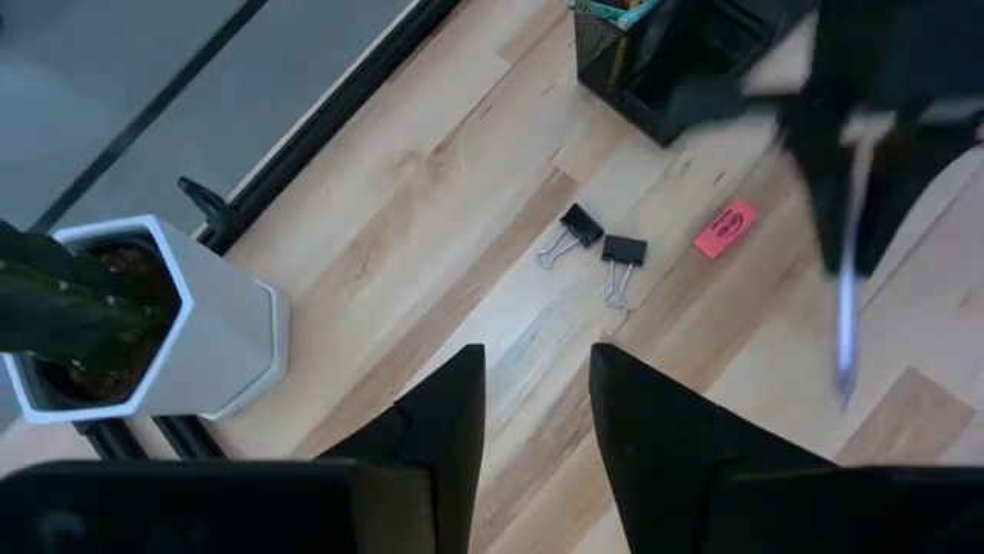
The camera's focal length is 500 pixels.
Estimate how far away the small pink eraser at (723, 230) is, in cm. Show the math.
True span ≈ 5.5 cm
Edges: (700, 253), (750, 205)
Span in the image = √((750 − 700)² + (253 − 205)²) = 69 px
Depth = focal length × true span / span in the image = 500 × 5.5 / 69 = 39.9 cm
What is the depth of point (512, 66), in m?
0.467
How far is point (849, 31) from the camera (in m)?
0.212
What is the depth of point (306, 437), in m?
0.413
